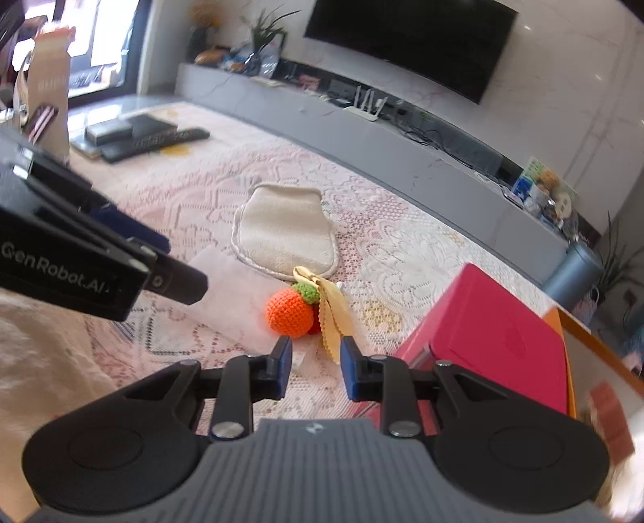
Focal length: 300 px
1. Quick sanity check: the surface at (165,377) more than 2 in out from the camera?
Yep
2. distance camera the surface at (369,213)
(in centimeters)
Looks like 46.5 cm.
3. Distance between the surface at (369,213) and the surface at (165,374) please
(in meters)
Just about 0.424 m.
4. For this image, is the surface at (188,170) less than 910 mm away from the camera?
Yep
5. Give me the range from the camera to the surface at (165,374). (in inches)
The depth is 3.1 in.
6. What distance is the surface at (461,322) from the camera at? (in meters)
Its depth is about 0.161 m.
